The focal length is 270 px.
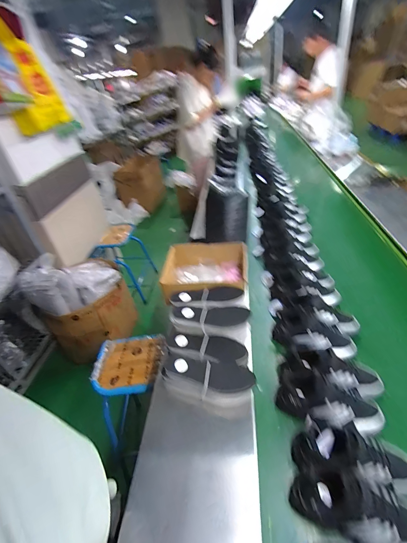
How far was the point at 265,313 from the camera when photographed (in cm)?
82.5

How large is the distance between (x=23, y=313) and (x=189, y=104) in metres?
1.91

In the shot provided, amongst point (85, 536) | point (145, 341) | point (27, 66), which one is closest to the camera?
point (85, 536)

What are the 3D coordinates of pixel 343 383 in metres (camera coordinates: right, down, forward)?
(0.299, 0.238, 0.575)

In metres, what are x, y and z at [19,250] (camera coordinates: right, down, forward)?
(-1.051, -0.122, 1.541)

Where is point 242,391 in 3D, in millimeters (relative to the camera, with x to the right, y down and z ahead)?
(84, 261, 586)

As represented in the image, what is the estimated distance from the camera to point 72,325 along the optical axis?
4.480 feet

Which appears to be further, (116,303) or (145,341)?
(116,303)

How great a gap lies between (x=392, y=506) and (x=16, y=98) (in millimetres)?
1741

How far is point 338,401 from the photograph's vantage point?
21.24 inches

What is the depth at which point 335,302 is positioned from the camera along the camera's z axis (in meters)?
0.79

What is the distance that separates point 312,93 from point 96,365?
8.848 ft

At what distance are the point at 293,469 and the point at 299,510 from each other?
0.07 m

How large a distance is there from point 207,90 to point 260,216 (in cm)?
148.3

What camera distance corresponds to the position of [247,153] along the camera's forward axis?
190.4 centimetres

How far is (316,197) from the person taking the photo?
1.43 meters

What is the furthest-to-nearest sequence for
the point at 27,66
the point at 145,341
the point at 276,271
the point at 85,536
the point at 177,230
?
the point at 177,230
the point at 27,66
the point at 145,341
the point at 276,271
the point at 85,536

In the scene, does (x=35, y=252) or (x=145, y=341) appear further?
(x=35, y=252)

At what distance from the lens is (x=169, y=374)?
0.62m

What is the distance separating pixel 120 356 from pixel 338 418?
2.184 ft

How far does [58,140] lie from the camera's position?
1.54 meters

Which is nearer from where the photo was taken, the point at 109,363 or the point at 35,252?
the point at 109,363

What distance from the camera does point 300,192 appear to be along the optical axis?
147.3 centimetres
